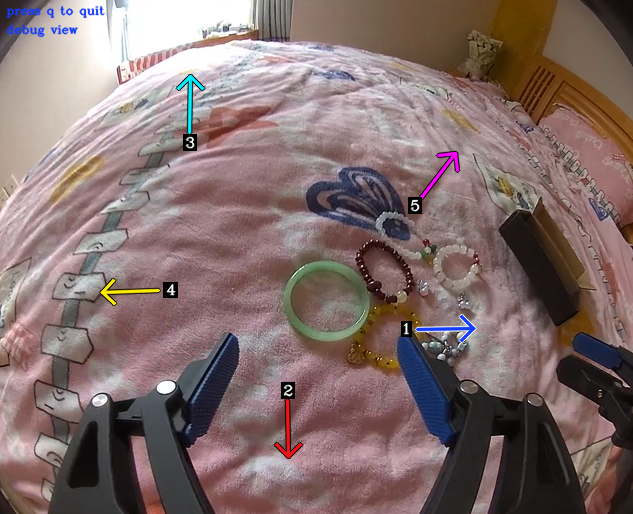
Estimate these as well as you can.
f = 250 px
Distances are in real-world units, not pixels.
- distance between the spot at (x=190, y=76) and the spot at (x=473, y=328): 870 mm.
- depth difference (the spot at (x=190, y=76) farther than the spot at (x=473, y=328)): 322 mm.
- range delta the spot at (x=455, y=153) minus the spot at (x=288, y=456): 264 mm.
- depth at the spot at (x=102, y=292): 178 mm.
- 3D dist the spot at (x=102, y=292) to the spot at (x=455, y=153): 571 mm.
